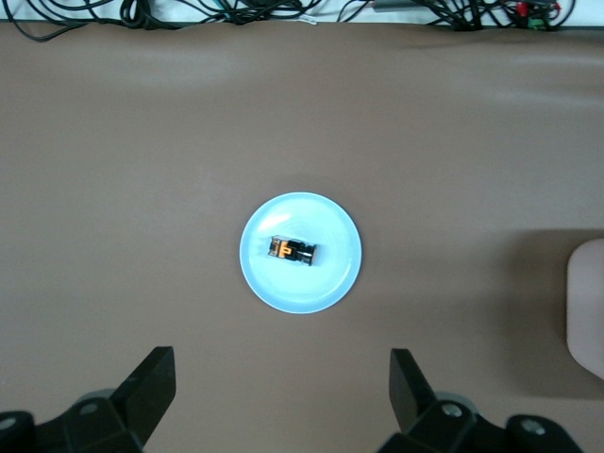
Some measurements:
Straight-line range from the fingertips to the blue plate near (293,287): 411 millimeters.
